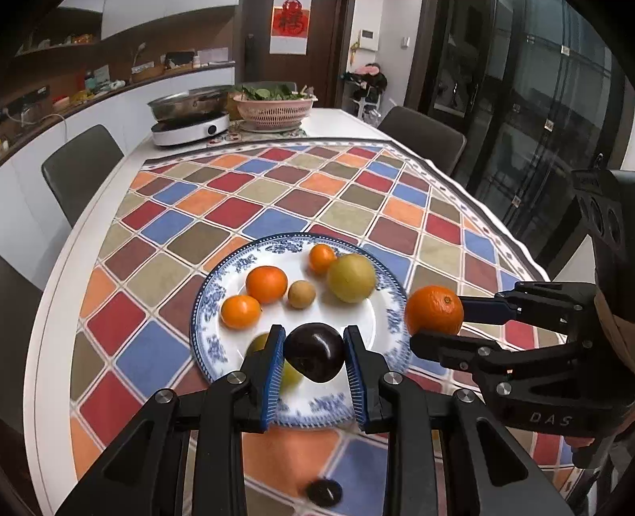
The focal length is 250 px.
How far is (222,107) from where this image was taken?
0.576m

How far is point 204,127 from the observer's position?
53.7cm

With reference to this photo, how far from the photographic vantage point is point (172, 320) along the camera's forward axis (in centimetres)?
21.4

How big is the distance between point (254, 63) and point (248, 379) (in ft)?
7.766

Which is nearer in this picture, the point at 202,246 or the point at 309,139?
the point at 202,246

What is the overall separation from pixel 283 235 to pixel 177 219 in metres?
0.178

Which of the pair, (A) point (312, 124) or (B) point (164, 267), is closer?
(B) point (164, 267)

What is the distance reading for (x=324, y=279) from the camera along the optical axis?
267 mm

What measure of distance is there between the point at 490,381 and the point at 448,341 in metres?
0.037

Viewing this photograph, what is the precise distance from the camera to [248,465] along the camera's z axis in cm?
13.3

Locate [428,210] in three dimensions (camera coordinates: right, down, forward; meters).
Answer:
(0.201, -0.087, 0.410)

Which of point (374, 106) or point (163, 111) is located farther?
point (374, 106)

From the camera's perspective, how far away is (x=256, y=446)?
0.145m

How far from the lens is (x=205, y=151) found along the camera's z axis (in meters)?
0.526

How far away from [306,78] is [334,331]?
95.65 inches

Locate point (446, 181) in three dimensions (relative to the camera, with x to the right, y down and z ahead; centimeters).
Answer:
(32.4, -19.6, 53.6)

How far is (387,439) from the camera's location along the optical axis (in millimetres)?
156

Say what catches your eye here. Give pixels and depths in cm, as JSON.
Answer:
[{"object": "steel pan", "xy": [191, 114], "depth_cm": 51.6}, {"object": "dark plum", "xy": [314, 351], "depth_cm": 10.5}, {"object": "small brown fruit", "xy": [301, 294], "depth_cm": 22.9}, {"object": "blue-and-white plate", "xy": [221, 350], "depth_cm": 19.2}]
